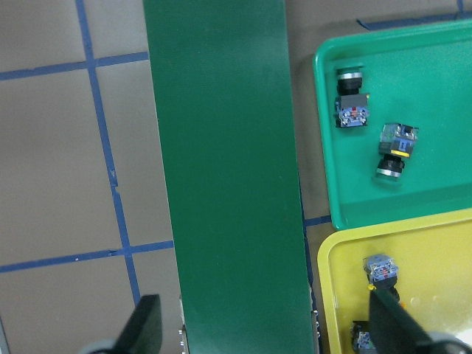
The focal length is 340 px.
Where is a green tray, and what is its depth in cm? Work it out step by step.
Location: (417, 68)
Edges: (390, 31), (413, 217)
Apparent size = √((413 - 390)² + (217 - 31)²) = 187 px
Physical size ≈ 23.7 cm
Distance = focal length × physical size / apparent size = 340 × 23.7 / 187 = 43.1 cm
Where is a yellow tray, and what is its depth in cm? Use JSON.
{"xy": [430, 247], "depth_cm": 47.8}
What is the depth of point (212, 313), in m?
0.402
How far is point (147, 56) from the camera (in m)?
0.432
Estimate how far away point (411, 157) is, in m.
0.462
